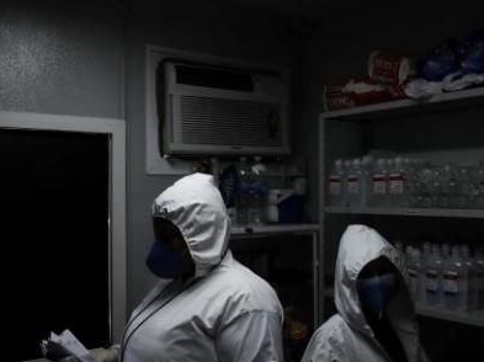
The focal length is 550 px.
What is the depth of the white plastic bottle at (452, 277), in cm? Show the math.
Edge pixels: (450, 246), (452, 309)
True size ≈ 24.2 cm
Size in pixels = √((452 - 450)² + (309 - 246)²) = 63 px
Distance = focal length × true size / size in pixels = 550 × 24.2 / 63 = 211.3 cm
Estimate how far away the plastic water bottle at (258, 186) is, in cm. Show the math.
Edge pixels: (259, 156), (259, 224)
True size ≈ 34.6 cm
Size in pixels = 224 - 156 = 68 px
Distance = focal length × true size / size in pixels = 550 × 34.6 / 68 = 279.9 cm
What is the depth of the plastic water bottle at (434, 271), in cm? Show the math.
Edge pixels: (433, 244), (433, 304)
True size ≈ 23.8 cm
Size in pixels = 304 - 244 = 60 px
Distance = focal length × true size / size in pixels = 550 × 23.8 / 60 = 218.2 cm
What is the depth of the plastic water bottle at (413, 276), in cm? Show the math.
Edge pixels: (410, 245), (421, 301)
True size ≈ 23.5 cm
Size in pixels = √((421 - 410)² + (301 - 245)²) = 57 px
Distance = focal length × true size / size in pixels = 550 × 23.5 / 57 = 226.8 cm
